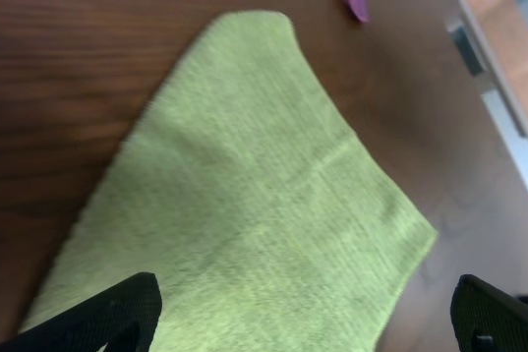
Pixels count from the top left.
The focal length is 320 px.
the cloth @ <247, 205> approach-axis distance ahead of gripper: 0.13 m.
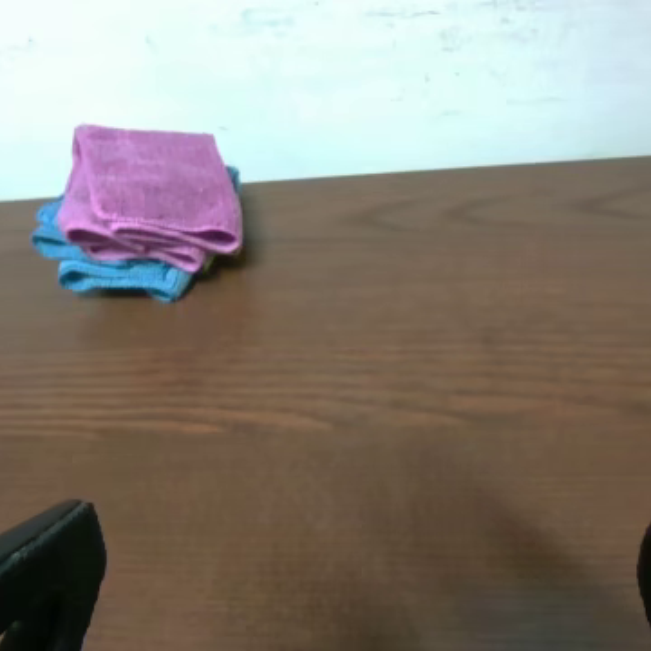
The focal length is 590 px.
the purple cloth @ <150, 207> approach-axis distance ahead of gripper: 0.34 m.
